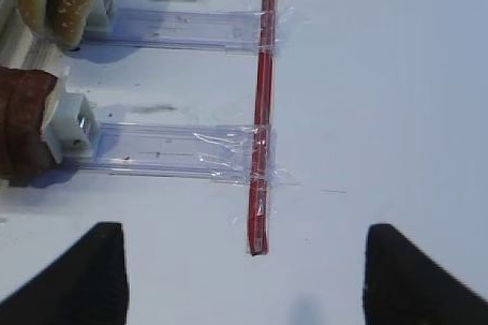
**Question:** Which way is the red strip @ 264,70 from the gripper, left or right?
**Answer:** For the red strip @ 264,70, it's right.

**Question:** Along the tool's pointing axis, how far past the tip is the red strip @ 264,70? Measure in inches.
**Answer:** 10.4 in ahead.

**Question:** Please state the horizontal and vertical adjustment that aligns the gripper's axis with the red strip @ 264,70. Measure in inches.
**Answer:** Move the gripper 0.6 in right and 1.2 in down.

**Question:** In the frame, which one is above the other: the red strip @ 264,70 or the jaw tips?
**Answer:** In the frame, the red strip @ 264,70 is above the jaw tips.

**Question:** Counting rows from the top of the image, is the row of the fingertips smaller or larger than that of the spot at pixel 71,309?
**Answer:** The row number is smaller for the fingertips.

